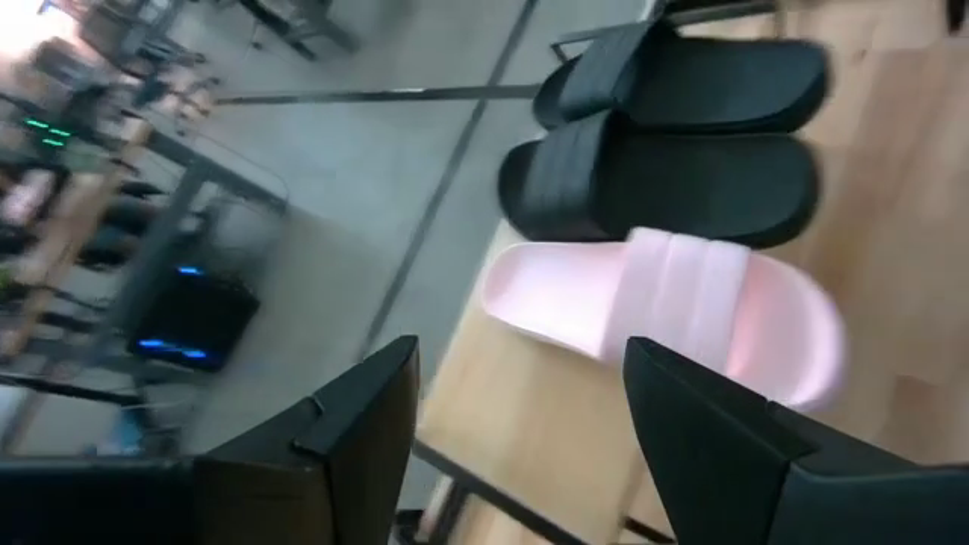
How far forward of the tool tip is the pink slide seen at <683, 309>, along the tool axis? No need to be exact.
That'd be 7 inches.
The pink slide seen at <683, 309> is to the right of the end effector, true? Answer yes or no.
yes
